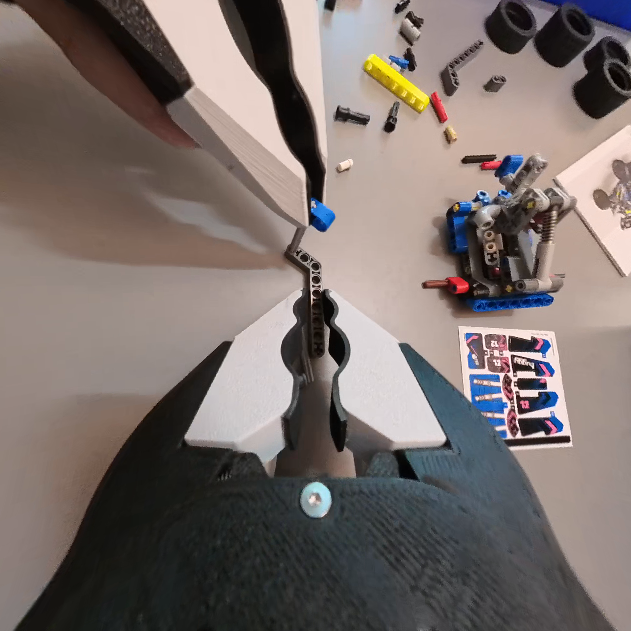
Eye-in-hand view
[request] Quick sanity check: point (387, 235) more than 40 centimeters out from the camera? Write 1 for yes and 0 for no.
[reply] 0
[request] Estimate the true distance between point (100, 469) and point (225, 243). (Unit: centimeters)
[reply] 12.2 centimeters
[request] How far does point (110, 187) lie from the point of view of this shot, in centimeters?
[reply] 14.0 centimeters
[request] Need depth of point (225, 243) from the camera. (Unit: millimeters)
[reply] 150 millimeters
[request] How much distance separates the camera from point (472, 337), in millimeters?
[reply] 180 millimeters
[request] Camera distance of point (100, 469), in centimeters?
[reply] 11.8 centimeters
